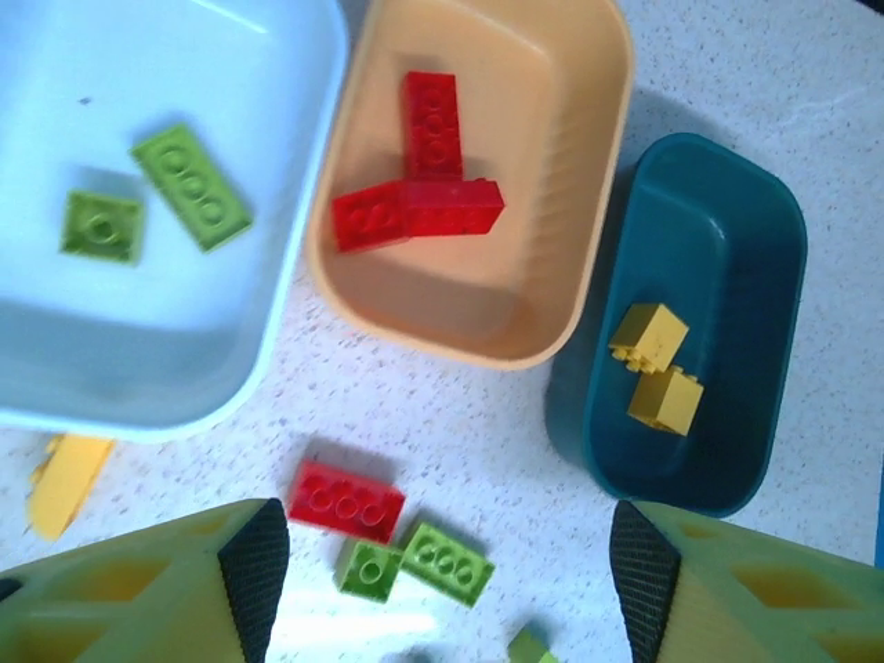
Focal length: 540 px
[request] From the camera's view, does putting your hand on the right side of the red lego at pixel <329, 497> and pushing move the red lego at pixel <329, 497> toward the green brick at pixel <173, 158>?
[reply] Yes.
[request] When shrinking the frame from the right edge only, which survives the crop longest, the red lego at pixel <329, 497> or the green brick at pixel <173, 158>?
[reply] The green brick.
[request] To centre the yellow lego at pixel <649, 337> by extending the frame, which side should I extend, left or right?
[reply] Right.
